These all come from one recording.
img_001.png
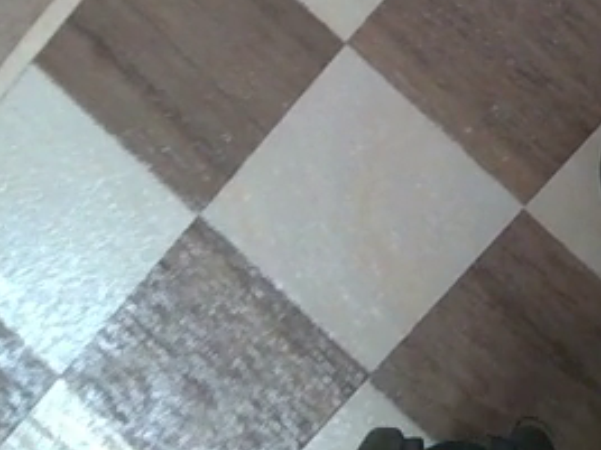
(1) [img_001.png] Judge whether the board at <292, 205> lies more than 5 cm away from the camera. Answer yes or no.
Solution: yes
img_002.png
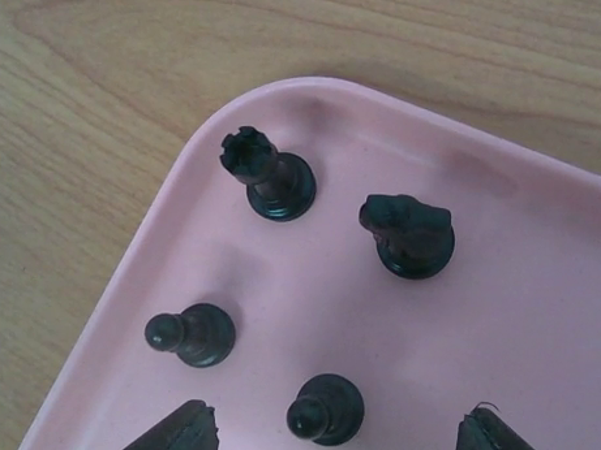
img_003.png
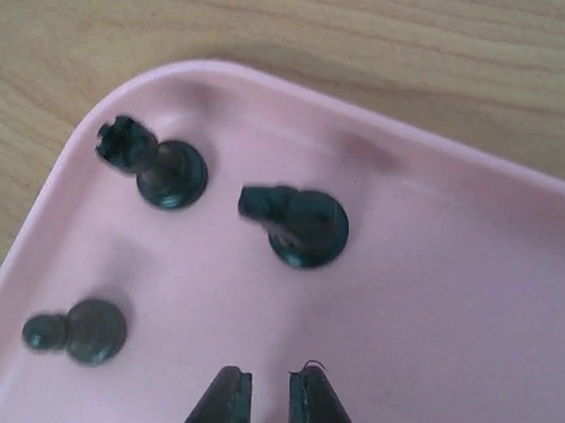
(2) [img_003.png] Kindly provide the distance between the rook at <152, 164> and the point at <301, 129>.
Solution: ~3.5 cm
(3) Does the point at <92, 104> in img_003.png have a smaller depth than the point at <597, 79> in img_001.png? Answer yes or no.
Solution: no
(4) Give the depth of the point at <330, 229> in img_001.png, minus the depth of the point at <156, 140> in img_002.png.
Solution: -3.8 cm
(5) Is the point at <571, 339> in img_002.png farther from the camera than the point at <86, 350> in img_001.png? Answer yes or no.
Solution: no
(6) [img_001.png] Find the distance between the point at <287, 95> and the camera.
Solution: ~11.4 cm
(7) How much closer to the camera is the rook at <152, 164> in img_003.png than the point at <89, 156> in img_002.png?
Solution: 5.5 cm
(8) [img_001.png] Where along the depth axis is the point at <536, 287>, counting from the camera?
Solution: ~10.8 cm
